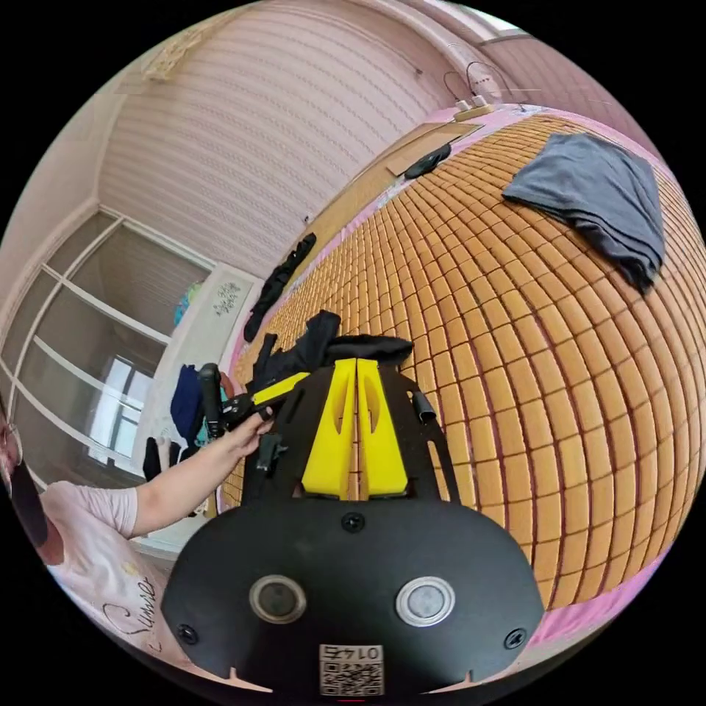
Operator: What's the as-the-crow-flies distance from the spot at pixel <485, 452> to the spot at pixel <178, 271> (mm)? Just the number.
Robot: 2514
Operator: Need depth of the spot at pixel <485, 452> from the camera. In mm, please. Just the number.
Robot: 144
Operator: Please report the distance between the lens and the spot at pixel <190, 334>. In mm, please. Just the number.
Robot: 1283
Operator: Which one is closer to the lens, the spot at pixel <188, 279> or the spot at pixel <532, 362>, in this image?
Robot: spot at pixel <532, 362>
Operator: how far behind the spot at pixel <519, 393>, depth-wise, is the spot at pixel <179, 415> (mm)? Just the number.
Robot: 542
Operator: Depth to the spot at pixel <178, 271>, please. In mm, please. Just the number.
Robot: 1514
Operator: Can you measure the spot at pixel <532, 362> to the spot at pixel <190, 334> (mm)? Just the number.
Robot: 1819
